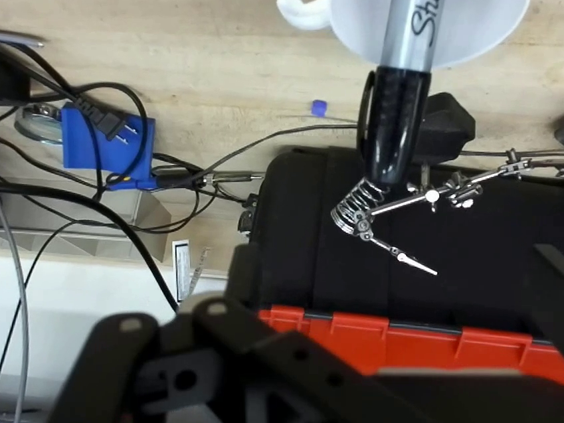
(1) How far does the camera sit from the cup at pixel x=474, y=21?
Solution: ~20.0 centimetres.
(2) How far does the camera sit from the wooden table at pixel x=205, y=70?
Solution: ~37.8 centimetres.
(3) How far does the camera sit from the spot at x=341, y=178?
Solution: ~45.1 centimetres.
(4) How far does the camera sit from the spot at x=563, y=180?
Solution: ~46.9 centimetres.
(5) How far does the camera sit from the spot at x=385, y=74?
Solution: ~19.8 centimetres.
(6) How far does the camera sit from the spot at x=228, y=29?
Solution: ~33.0 centimetres.
